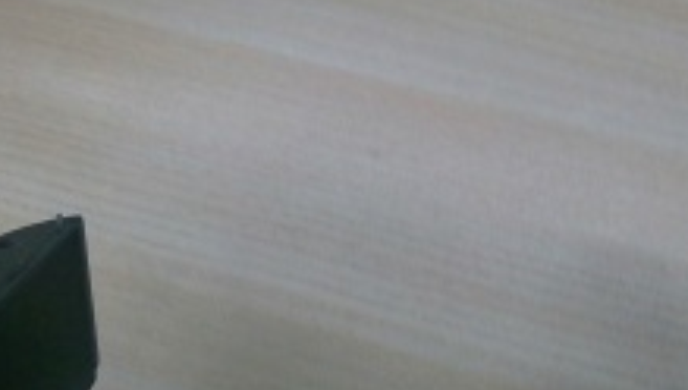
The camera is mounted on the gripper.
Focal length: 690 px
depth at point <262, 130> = 6 in
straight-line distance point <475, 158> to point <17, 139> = 4 in
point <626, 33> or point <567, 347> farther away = point <626, 33>
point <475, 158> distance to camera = 5 in
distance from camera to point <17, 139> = 6 in
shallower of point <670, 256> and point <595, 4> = point <670, 256>
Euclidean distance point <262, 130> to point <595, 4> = 3 in
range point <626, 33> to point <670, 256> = 2 in
